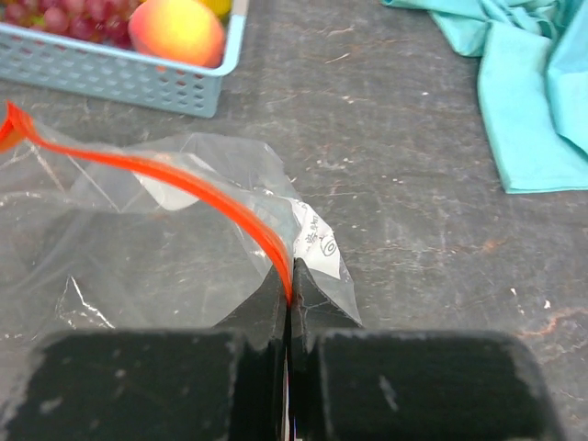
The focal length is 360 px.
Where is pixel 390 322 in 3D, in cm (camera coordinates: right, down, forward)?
(9.7, 10.0, 35.7)

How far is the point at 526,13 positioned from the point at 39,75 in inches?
23.80

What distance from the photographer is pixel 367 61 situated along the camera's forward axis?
1.432ft

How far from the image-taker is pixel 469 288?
390mm

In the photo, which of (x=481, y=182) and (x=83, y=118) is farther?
(x=481, y=182)

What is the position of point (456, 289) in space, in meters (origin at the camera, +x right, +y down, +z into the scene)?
(0.175, 0.074, 0.385)

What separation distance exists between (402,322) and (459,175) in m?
0.193

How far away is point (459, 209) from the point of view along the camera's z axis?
41.4 centimetres

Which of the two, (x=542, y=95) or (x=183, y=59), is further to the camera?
(x=542, y=95)

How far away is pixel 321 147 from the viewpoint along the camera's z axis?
38.8 cm

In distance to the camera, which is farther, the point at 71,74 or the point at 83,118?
the point at 83,118

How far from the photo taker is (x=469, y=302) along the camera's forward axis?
1.263 ft

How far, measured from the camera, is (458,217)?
411 mm

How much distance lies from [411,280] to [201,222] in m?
0.221

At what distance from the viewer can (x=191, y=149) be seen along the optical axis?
0.349 m

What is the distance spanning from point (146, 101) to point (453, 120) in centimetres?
35.7

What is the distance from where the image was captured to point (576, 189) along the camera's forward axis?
46.8cm
